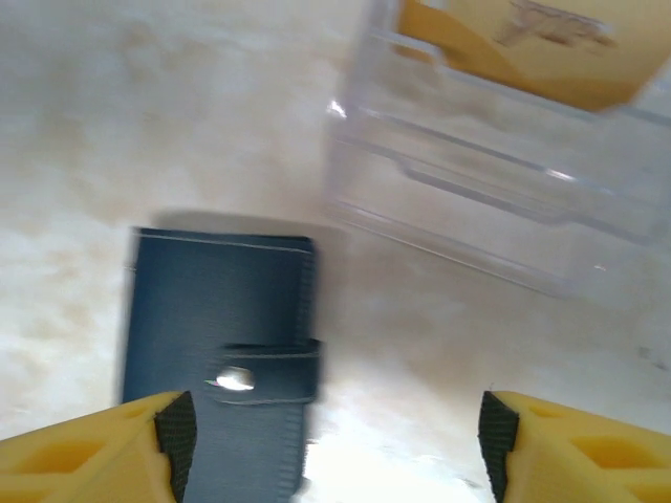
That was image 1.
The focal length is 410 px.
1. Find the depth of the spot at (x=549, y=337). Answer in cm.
16.3 cm
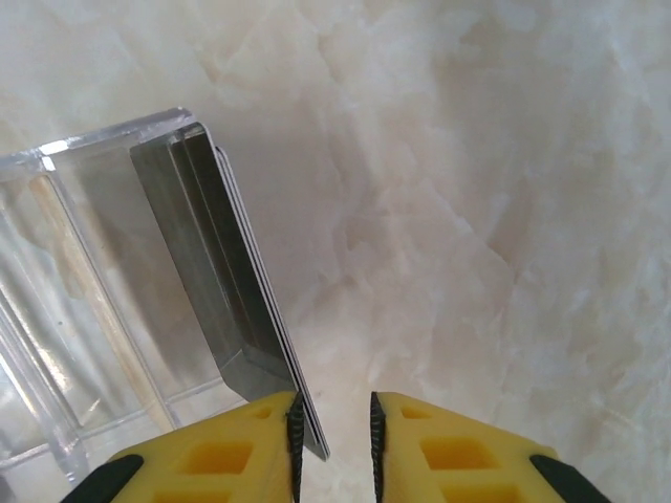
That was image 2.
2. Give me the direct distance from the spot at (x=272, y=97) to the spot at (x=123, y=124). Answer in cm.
5.4 cm
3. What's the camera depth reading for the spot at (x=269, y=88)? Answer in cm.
15.7 cm
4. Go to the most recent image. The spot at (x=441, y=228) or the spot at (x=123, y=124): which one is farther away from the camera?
the spot at (x=441, y=228)
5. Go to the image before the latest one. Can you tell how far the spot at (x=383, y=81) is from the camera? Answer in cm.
17.4 cm
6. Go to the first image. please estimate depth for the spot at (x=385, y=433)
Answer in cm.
16.5 cm
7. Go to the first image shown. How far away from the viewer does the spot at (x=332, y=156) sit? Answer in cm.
17.4 cm
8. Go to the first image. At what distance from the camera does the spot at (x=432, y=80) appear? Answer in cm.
17.3 cm
